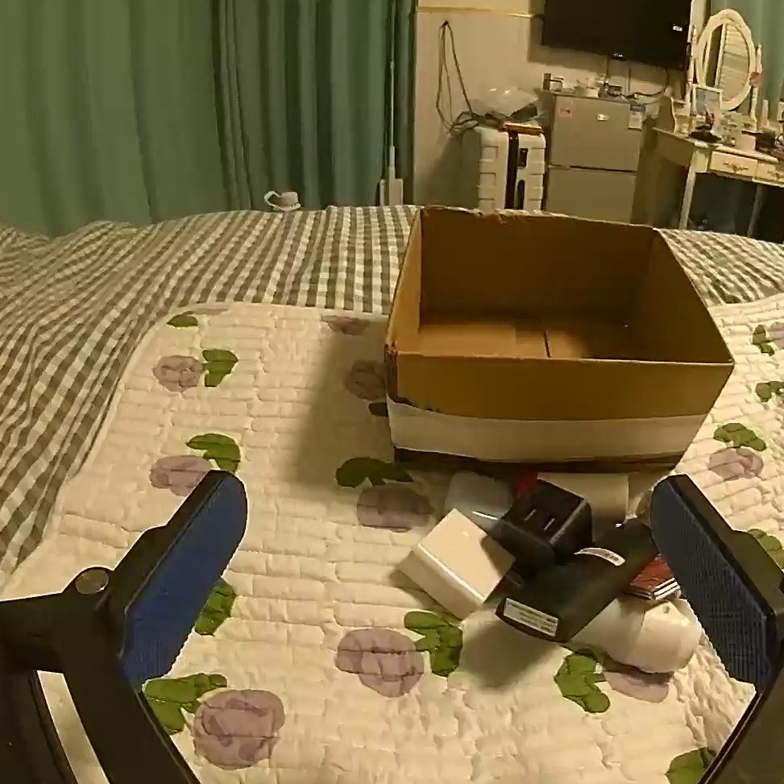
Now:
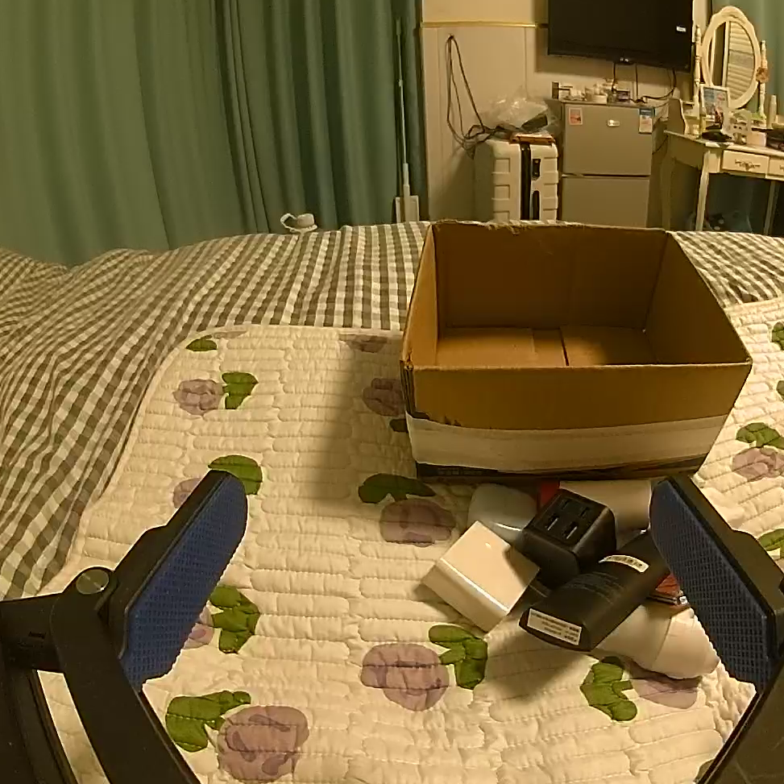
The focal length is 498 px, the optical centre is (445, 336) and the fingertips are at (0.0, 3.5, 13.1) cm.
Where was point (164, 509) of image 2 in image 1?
[141, 487]
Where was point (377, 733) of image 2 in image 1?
[353, 719]
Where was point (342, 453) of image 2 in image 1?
[322, 435]
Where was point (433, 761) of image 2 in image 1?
[409, 749]
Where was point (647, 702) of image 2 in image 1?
[619, 694]
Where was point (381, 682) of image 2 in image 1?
[356, 667]
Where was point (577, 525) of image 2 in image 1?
[555, 517]
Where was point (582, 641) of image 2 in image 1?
[558, 632]
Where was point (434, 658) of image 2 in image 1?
[409, 645]
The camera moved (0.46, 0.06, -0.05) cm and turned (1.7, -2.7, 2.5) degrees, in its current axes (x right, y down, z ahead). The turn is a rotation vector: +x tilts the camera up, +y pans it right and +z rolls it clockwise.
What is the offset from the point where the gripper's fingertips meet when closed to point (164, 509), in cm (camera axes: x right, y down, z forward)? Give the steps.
In image 1: (141, 487)
Lens distortion: too large to triangulate
Depth ≈ 27.7 cm
Right of the camera ≈ -18.6 cm
Down from the camera ≈ 11.5 cm
Offset = (right, down, depth) − fingertips = (-18.6, 11.5, 27.7) − (0.0, 3.5, 13.1) = (-18.6, 8.0, 14.6) cm
Between the fingers? no
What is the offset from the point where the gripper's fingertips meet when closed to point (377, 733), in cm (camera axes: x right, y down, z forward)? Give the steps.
In image 1: (353, 719)
Lens distortion: too large to triangulate
Depth ≈ 18.1 cm
Right of the camera ≈ -3.3 cm
Down from the camera ≈ 19.1 cm
Offset = (right, down, depth) − fingertips = (-3.3, 19.1, 18.1) − (0.0, 3.5, 13.1) = (-3.3, 15.6, 5.0) cm
Between the fingers? no
